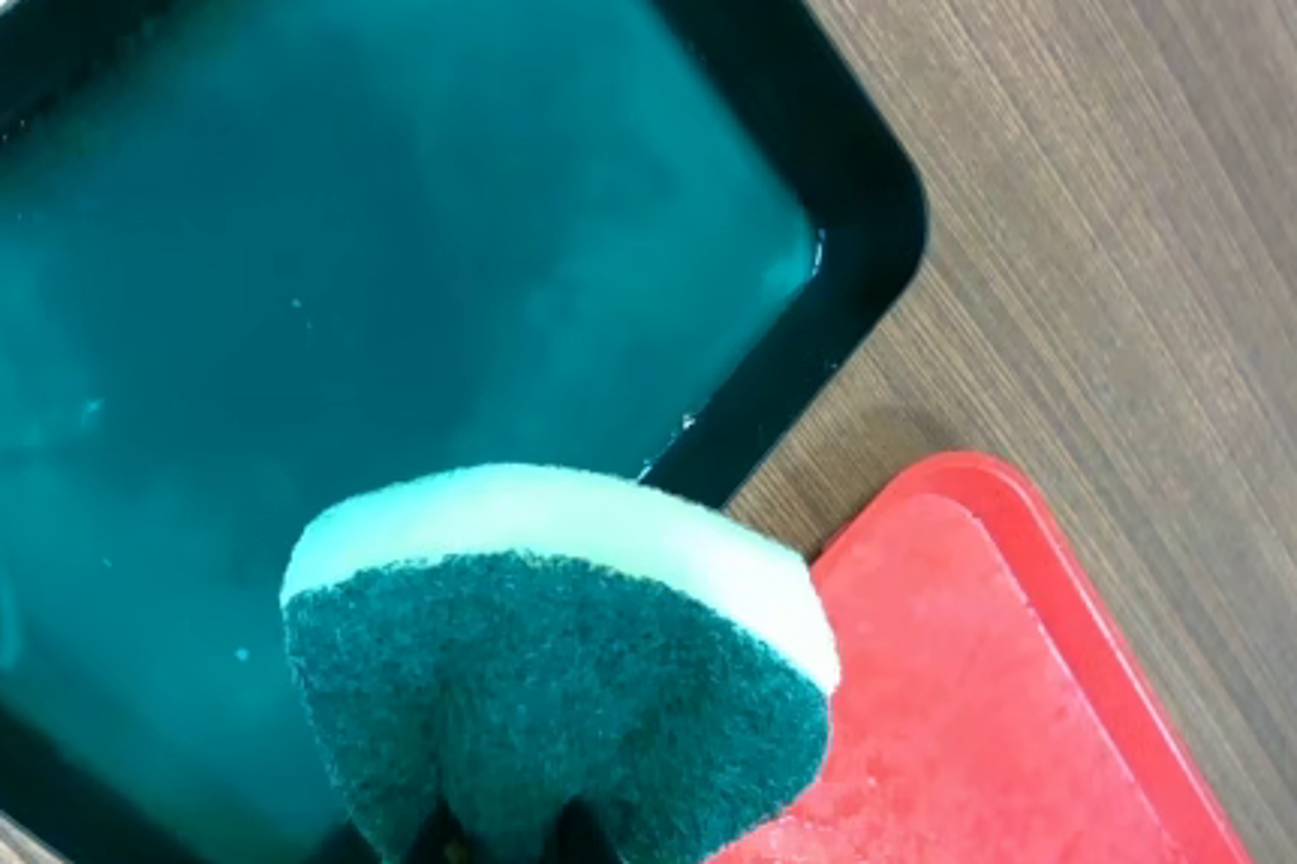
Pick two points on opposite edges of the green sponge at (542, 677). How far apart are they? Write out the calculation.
True size ≈ 4.4 cm
Opposite edges: (320, 741), (814, 599)
Size in pixels = √((814 - 320)² + (741 - 599)²) = 514 px
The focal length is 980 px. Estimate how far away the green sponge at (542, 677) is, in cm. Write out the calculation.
Depth = focal length · true size / size in pixels = 980 · 4.4 / 514 = 8.4 cm
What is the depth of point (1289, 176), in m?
0.40
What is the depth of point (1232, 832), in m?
0.38
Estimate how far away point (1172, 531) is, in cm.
37.9
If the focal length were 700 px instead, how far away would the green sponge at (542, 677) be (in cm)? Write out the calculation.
Depth = focal length · true size / size in pixels = 700 · 4.4 / 514 = 6.0 cm
